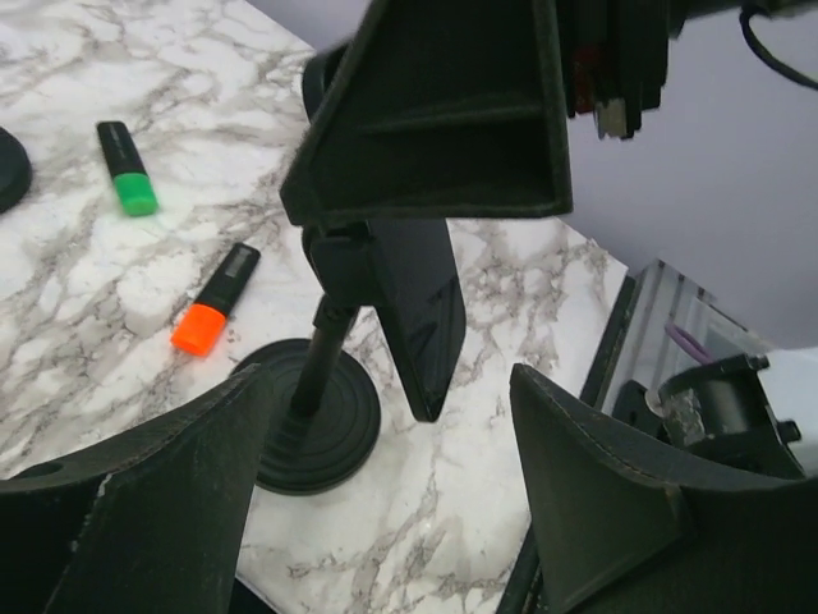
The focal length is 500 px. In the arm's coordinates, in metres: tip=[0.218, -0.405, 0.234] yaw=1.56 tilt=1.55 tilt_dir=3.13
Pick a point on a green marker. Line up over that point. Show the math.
Green marker: at (132, 184)
Where the gripper would land: (285, 550)
Gap right in the image ≈ -0.168 m
Gap up in the image ≈ 0.251 m
Image right, in the arm's axes = (cos(yaw), sin(yaw)) = (cos(1.56), sin(1.56)) = (0.011, 1.000)
Image up, in the arm's axes = (-sin(yaw), cos(yaw)) = (-1.000, 0.011)
Move = gap right * image right + gap up * image up = -0.168 * (0.011, 1.000) + 0.251 * (-1.000, 0.011) = (-0.253, -0.165) m
New position = tip + move = (0.218, -0.405) + (-0.253, -0.165) = (-0.035, -0.570) m
Distance to move = sqrt((-0.253)^2 + (-0.165)^2) = 0.302 m
Lined up before the move (within 0.02 m)? 0.302 >= 0.02, so no
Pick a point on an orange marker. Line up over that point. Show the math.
Orange marker: at (197, 333)
Where the gripper would land: (285, 550)
Gap right in the image ≈ -0.085 m
Gap up in the image ≈ 0.129 m
Image right, in the arm's axes = (cos(yaw), sin(yaw)) = (cos(1.56), sin(1.56)) = (0.011, 1.000)
Image up, in the arm's axes = (-sin(yaw), cos(yaw)) = (-1.000, 0.011)
Move = gap right * image right + gap up * image up = -0.085 * (0.011, 1.000) + 0.129 * (-1.000, 0.011) = (-0.130, -0.084) m
New position = tip + move = (0.218, -0.405) + (-0.130, -0.084) = (0.088, -0.489) m
Distance to move = sqrt((-0.130)^2 + (-0.084)^2) = 0.155 m
Lined up before the move (within 0.02 m)? 0.155 >= 0.02, so no
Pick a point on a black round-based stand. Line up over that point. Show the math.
Black round-based stand: at (322, 435)
Where the gripper would land: (285, 550)
Gap right in the image ≈ 0.011 m
Gap up in the image ≈ 0.070 m
Image right, in the arm's axes = (cos(yaw), sin(yaw)) = (cos(1.56), sin(1.56)) = (0.011, 1.000)
Image up, in the arm's axes = (-sin(yaw), cos(yaw)) = (-1.000, 0.011)
Move = gap right * image right + gap up * image up = 0.011 * (0.011, 1.000) + 0.070 * (-1.000, 0.011) = (-0.070, 0.012) m
New position = tip + move = (0.218, -0.405) + (-0.070, 0.012) = (0.148, -0.393) m
Distance to move = sqrt((-0.070)^2 + 0.012^2) = 0.071 m
Lined up before the move (within 0.02 m)? 0.071 >= 0.02, so no
